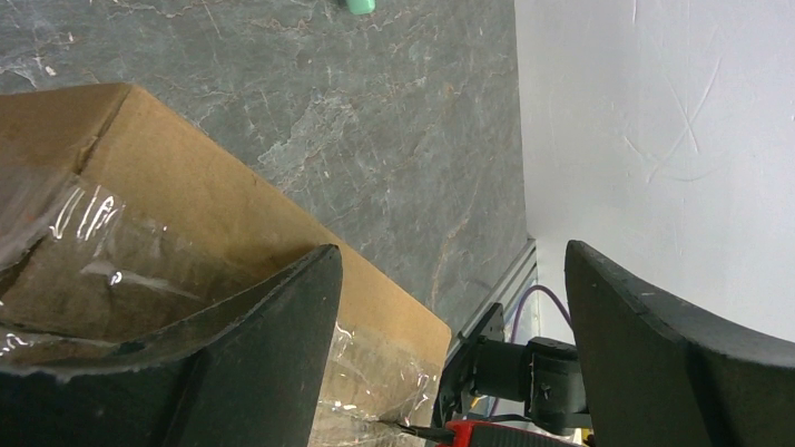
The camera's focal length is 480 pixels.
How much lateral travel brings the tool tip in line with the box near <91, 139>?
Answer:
Approximately 0.066 meters to the left.
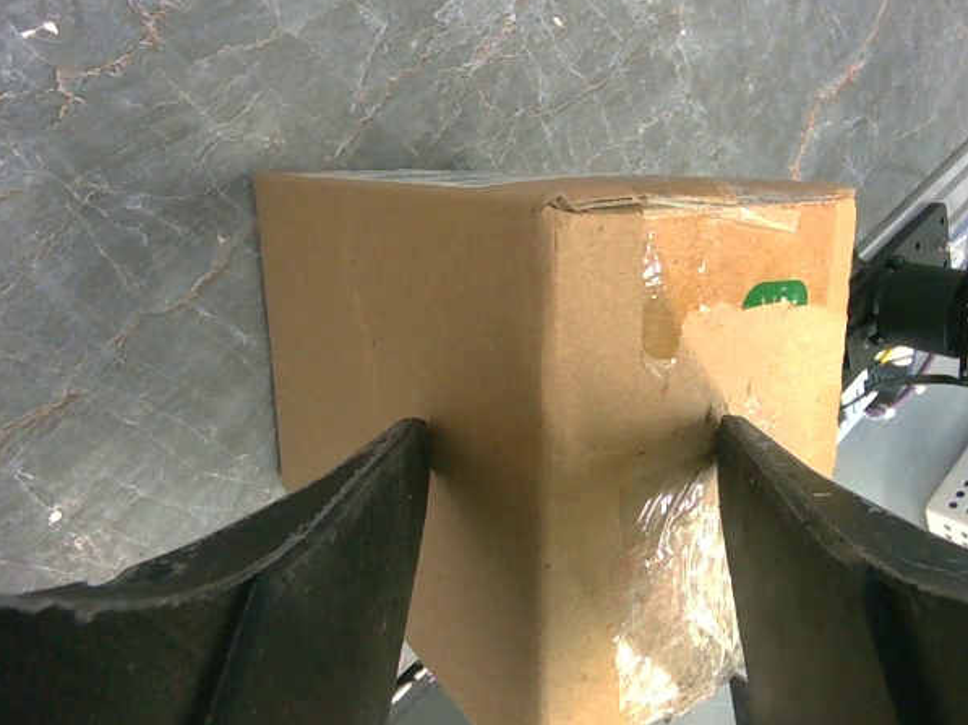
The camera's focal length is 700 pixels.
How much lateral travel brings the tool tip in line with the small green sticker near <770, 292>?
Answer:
Approximately 0.042 meters to the right.
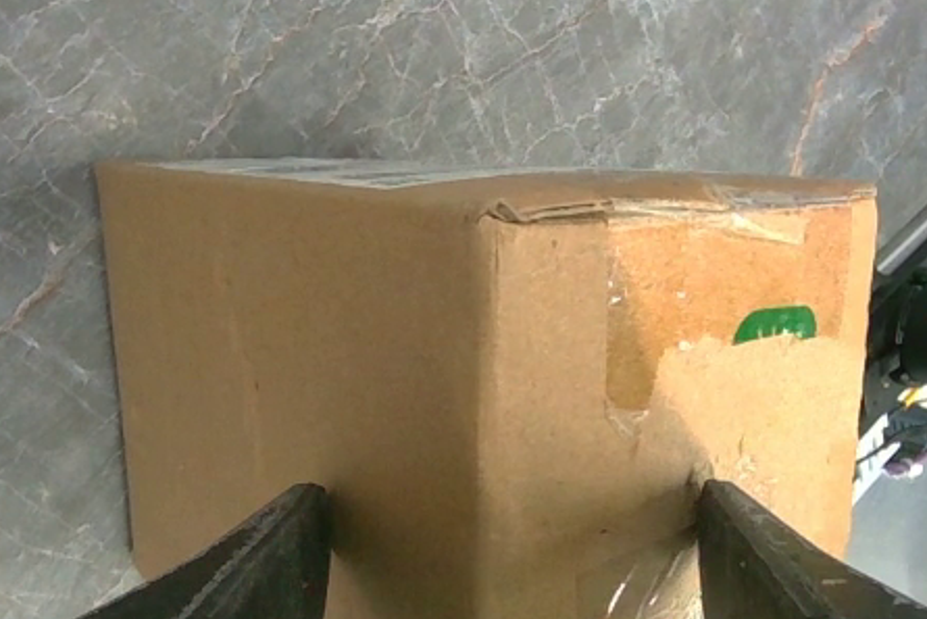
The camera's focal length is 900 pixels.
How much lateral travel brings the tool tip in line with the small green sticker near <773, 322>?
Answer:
Approximately 0.044 meters to the right.
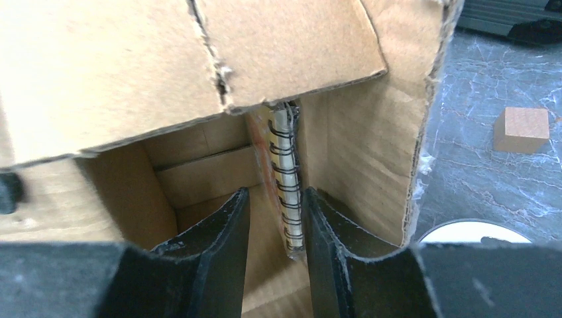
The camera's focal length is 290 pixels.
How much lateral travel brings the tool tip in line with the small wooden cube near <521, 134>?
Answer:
Approximately 0.172 meters to the right.
